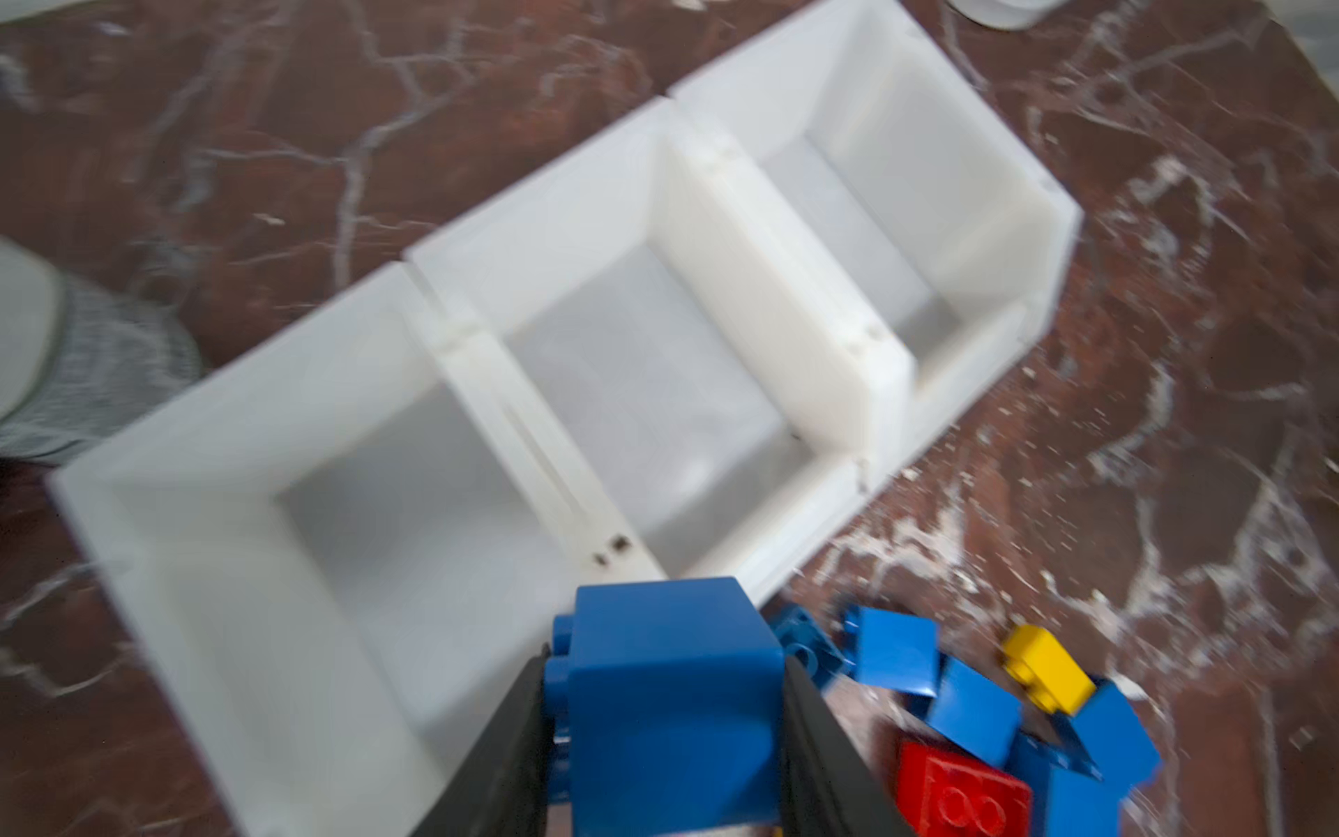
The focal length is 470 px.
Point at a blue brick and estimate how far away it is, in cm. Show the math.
Position in the image: (890, 640)
Edges: (847, 642), (940, 660)
Apparent size = sqrt((940 - 847)**2 + (660 - 642)**2) = 95 px
Physical size ~ 4.5 cm
Distance = focal length * physical size / apparent size = 470 * 4.5 / 95 = 22.3 cm
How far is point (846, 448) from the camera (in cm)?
21.7
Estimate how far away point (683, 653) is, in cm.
8.3
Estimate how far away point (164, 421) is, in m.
0.150
